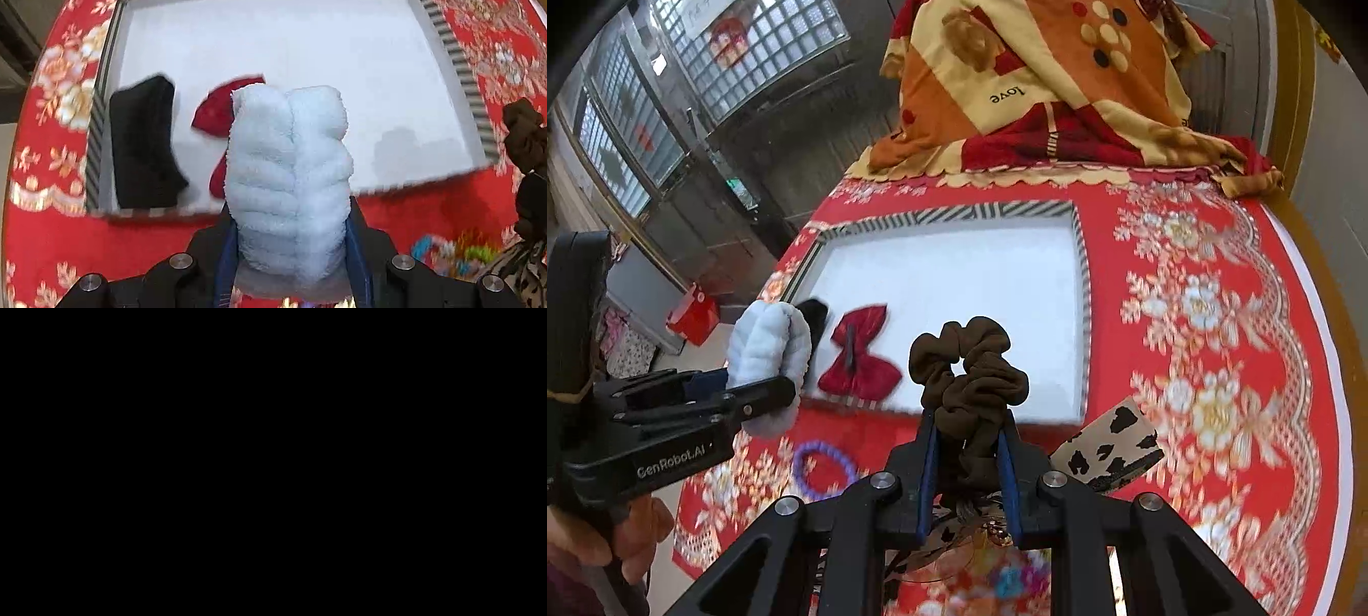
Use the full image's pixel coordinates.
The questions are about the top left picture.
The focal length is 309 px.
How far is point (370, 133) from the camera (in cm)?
25.5
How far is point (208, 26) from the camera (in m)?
0.284
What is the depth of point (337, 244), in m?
0.097
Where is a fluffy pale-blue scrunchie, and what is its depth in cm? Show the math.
Pixel: (289, 170)
Opposite edges: (224, 193), (350, 194)
Size in the image = √((350 − 224)² + (194 − 193)²) = 126 px
Actual size ≈ 4.3 cm
Distance from the camera = focal length × actual size ÷ size in the image = 309 × 4.3 ÷ 126 = 10.5 cm
